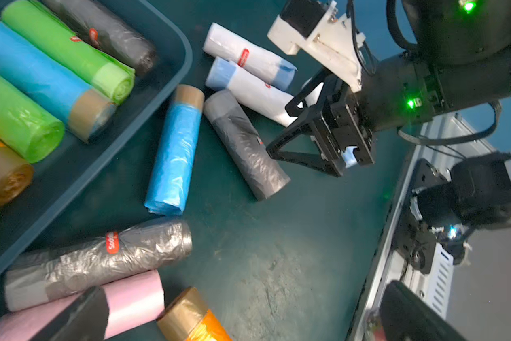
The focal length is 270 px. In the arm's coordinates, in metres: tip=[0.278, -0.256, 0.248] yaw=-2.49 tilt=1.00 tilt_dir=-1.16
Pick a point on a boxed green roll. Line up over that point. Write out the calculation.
Boxed green roll: pixel (27, 17)
Going straight down, the gripper lands at: (164, 290)
Error right in the picture ≈ -0.186 m
Error up in the picture ≈ 0.250 m
Picture right, in the arm's axes = (cos(yaw), sin(yaw)) = (cos(-2.49), sin(-2.49)) = (-0.795, -0.606)
Picture up, in the arm's axes = (-sin(yaw), cos(yaw)) = (0.606, -0.795)
Move = error right * picture right + error up * picture up = -0.186 * (-0.795, -0.606) + 0.250 * (0.606, -0.795) = (0.299, -0.086) m
New position = tip + move = (0.278, -0.256) + (0.299, -0.086) = (0.577, -0.342) m
Length of the move = sqrt(0.299^2 + (-0.086)^2) = 0.311 m
Lined up already (within 0.02 m)? 0.311 >= 0.02, so no
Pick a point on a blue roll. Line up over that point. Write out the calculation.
Blue roll: pixel (170, 179)
Going straight down, the gripper lands at: (164, 290)
Error right in the picture ≈ -0.011 m, after correcting for the viewing angle (in raw pixels, the point is right of the landing spot)
Error up in the picture ≈ 0.100 m
Picture right, in the arm's axes = (cos(yaw), sin(yaw)) = (cos(-2.49), sin(-2.49)) = (-0.795, -0.606)
Picture up, in the arm's axes = (-sin(yaw), cos(yaw)) = (0.606, -0.795)
Move = error right * picture right + error up * picture up = -0.011 * (-0.795, -0.606) + 0.100 * (0.606, -0.795) = (0.069, -0.073) m
New position = tip + move = (0.278, -0.256) + (0.069, -0.073) = (0.347, -0.329) m
Length of the move = sqrt(0.069^2 + (-0.073)^2) = 0.100 m
Lined up already (within 0.02 m)? 0.100 >= 0.02, so no
